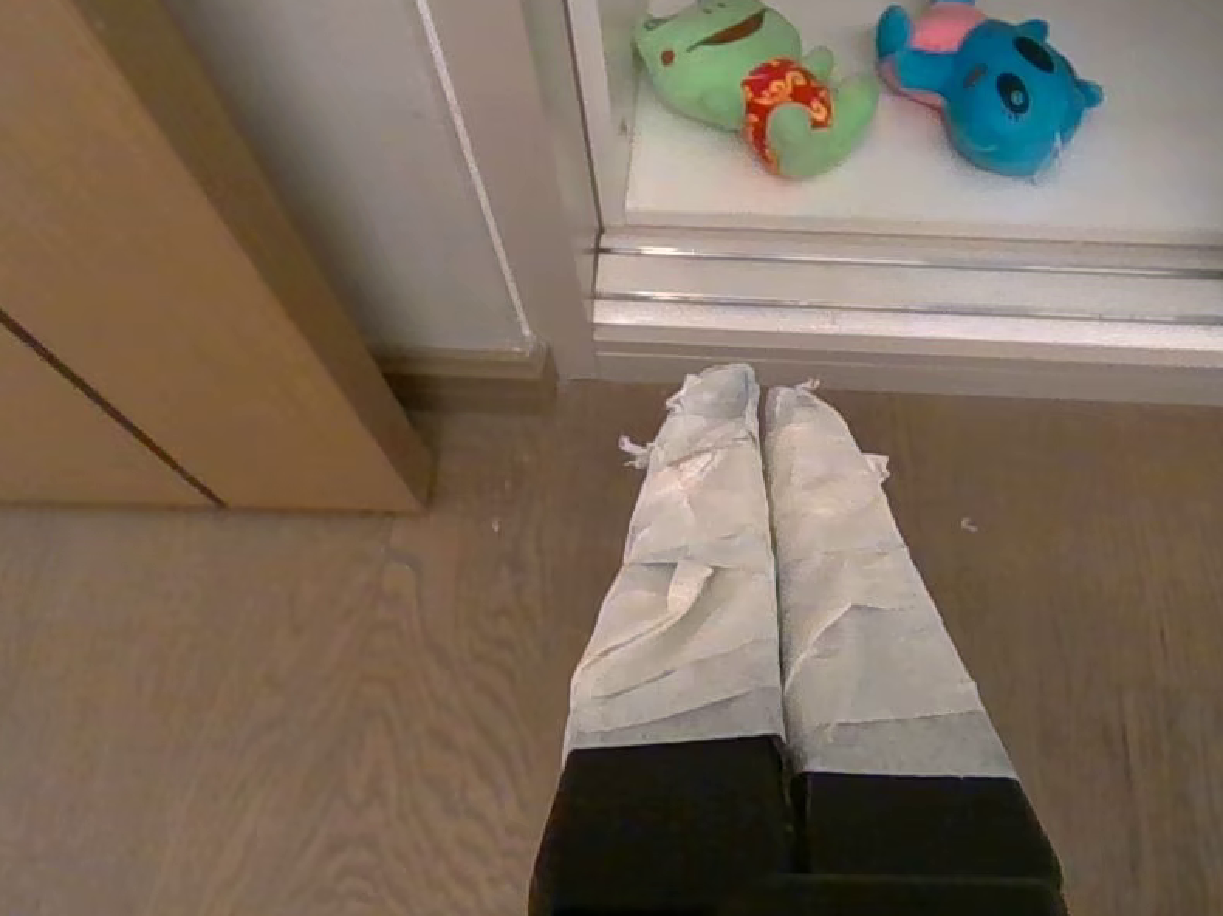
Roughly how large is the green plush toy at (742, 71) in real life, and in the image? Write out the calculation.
Actual size ≈ 18.3 cm
Endpoints: (655, 17), (856, 141)
Size in the image = √((856 − 655)² + (141 − 17)²) = 236 px
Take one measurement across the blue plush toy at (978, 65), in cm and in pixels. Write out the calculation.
Actual size ≈ 15.2 cm
Endpoints: (923, 11), (1063, 147)
Size in the image = √((1063 − 923)² + (147 − 11)²) = 195 px
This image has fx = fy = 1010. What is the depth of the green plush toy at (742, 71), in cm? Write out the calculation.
Depth = focal length × actual size / size in the image = 1010 × 18.3 / 236 = 78.3 cm
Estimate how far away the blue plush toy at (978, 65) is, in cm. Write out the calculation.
Depth = focal length × actual size / size in the image = 1010 × 15.2 / 195 = 78.7 cm
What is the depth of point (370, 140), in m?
0.56
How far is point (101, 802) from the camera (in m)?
0.70
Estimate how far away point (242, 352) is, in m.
0.55
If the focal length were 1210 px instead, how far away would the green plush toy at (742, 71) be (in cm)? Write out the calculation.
Depth = focal length × actual size / size in the image = 1210 × 18.3 / 236 = 93.8 cm
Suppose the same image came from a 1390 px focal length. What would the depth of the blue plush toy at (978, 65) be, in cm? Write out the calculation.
Depth = focal length × actual size / size in the image = 1390 × 15.2 / 195 = 108.3 cm
